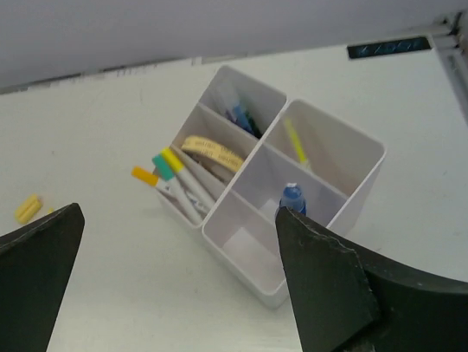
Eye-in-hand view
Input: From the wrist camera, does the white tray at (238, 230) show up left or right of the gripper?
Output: right
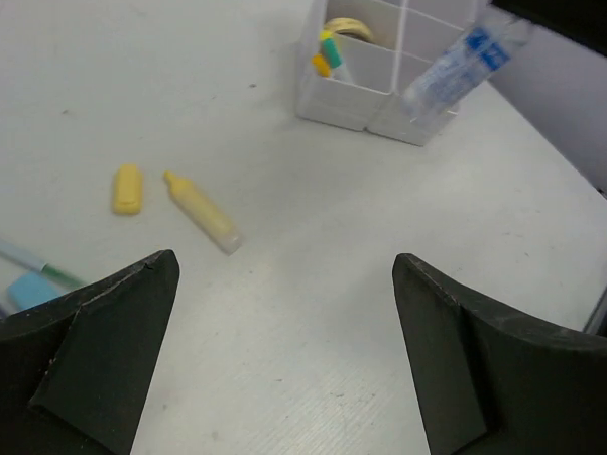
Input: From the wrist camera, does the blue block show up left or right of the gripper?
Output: left
